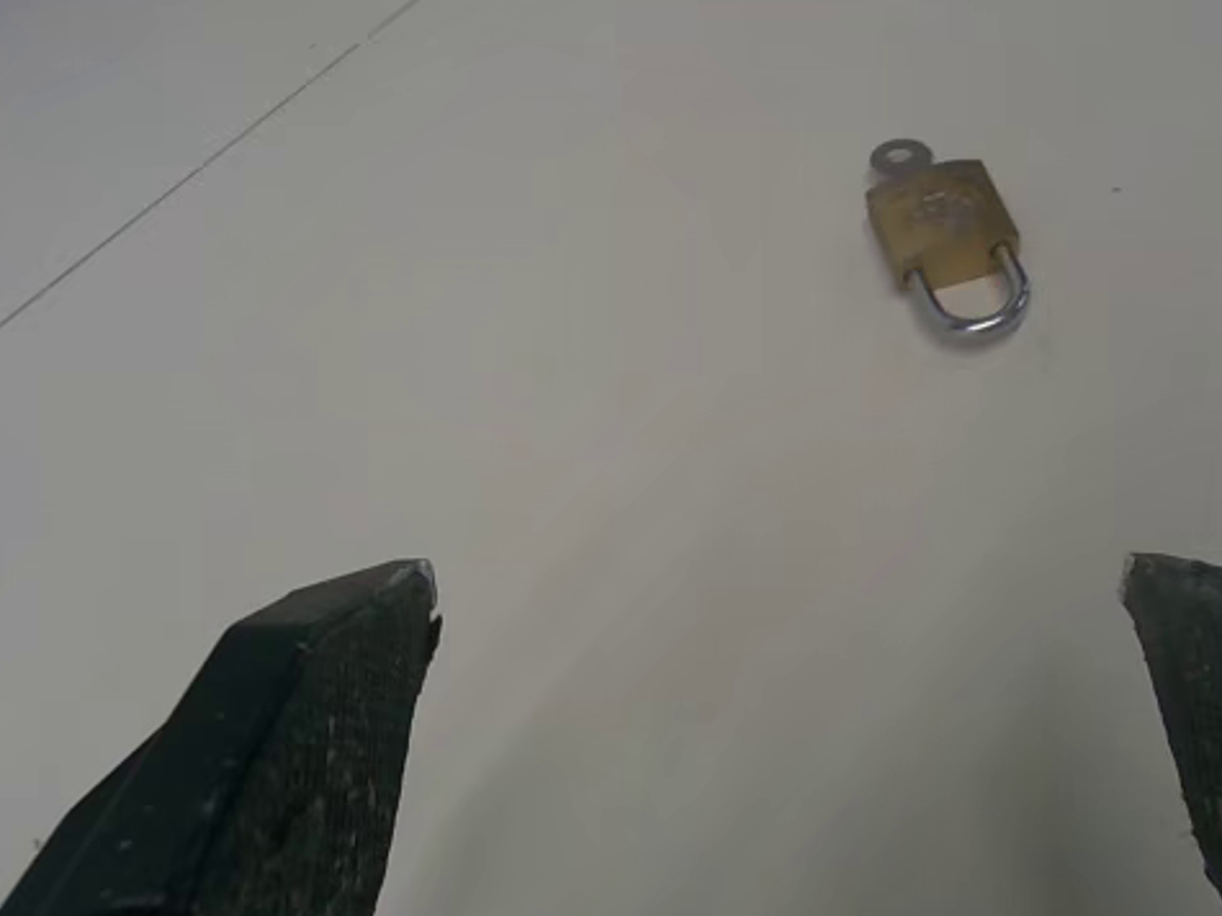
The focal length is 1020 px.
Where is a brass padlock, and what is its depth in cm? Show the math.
Position in the image: (945, 232)
Endpoints: (888, 263), (1005, 209)
Size in the image = √((1005 - 888)² + (263 - 209)²) = 129 px
Physical size ≈ 2.3 cm
Distance from the camera = focal length · physical size / size in the image = 1020 · 2.3 / 129 = 18.2 cm
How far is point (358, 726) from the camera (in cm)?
8.1
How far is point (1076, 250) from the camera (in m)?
0.188
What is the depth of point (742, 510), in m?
0.175
